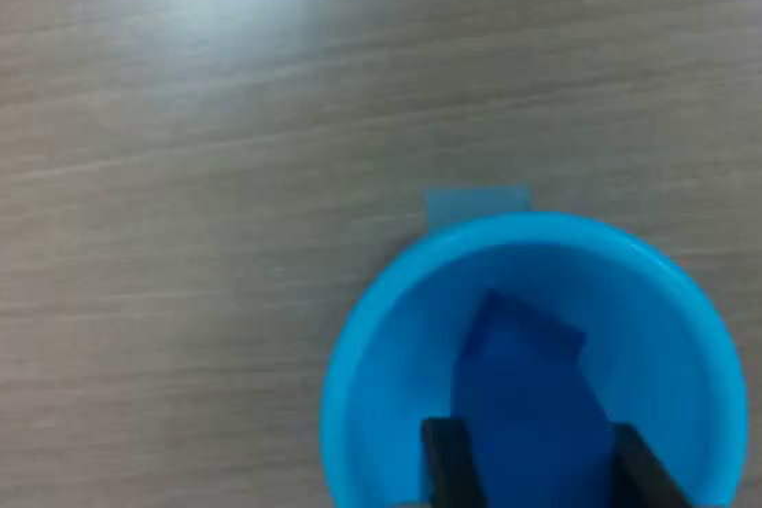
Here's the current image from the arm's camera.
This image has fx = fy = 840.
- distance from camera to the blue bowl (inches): 9.0
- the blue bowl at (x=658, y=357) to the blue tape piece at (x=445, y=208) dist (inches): 3.1
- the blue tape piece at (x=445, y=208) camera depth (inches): 10.6
